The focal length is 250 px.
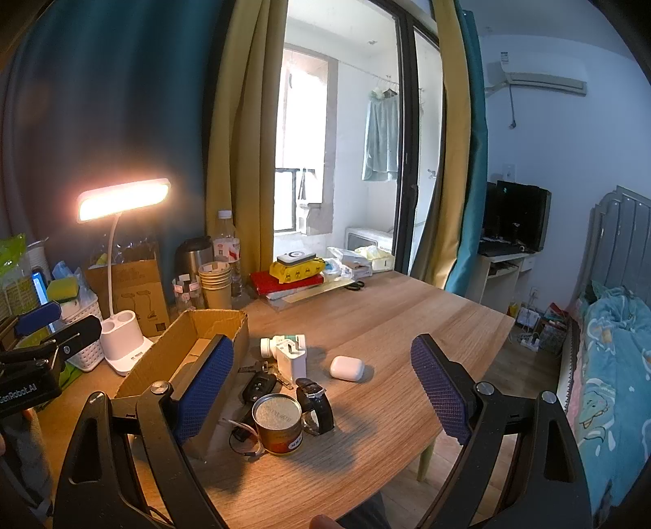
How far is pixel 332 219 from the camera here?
257.4cm

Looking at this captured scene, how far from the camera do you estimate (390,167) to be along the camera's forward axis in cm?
184.7

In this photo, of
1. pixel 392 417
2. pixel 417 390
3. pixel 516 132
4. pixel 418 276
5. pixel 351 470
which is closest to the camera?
pixel 351 470

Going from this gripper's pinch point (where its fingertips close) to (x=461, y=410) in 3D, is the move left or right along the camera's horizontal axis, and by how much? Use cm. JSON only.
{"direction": "right", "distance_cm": 4.4}

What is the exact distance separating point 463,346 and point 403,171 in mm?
957

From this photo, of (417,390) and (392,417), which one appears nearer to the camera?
(392,417)

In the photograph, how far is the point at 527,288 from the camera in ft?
5.107

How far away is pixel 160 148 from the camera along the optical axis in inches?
16.56

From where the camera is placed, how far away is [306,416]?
0.285 m

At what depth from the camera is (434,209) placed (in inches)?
45.46

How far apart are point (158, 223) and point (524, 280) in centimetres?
226.4

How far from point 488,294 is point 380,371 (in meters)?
1.323

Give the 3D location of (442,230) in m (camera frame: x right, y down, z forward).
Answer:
(0.604, -0.176, 1.149)

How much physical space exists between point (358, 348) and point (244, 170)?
1.566 feet

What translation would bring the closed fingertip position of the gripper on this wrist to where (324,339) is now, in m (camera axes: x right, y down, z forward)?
(0.003, 0.104, 0.342)

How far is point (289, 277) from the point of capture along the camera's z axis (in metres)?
0.624

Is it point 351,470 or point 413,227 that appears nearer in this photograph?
point 351,470

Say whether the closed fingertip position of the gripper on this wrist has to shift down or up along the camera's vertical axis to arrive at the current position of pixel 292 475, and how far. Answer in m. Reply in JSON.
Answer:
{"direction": "down", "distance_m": 0.198}

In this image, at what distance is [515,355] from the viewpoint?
1.278 meters

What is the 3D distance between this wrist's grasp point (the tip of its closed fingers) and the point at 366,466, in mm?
222

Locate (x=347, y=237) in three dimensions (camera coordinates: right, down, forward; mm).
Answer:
(277, -306, 2711)

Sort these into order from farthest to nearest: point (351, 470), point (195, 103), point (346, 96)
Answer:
point (346, 96) > point (195, 103) > point (351, 470)

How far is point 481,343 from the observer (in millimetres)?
425

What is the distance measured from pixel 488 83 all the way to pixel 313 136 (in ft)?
5.752

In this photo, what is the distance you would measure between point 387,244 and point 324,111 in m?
1.426

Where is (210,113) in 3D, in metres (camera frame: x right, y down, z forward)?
(-0.257, -0.352, 0.460)

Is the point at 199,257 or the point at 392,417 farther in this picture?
the point at 199,257
